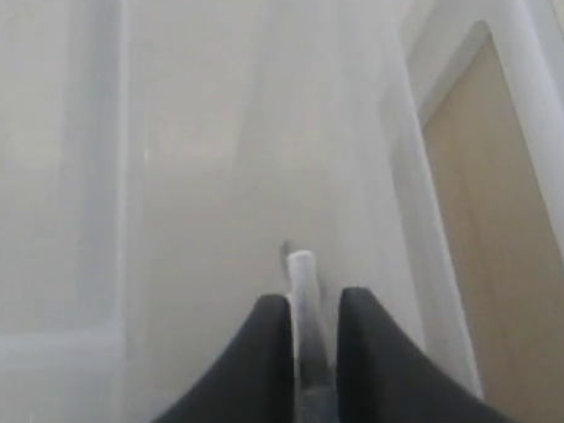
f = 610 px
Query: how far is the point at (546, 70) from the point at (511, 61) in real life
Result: Around 0.023 metres.
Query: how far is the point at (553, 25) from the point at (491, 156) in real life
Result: Around 0.059 metres.
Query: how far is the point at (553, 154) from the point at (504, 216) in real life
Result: Around 0.040 metres.
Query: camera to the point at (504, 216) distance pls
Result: Around 0.252 metres.
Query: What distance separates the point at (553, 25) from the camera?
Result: Around 0.221 metres.
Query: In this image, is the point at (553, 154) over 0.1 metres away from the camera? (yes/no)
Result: Yes.
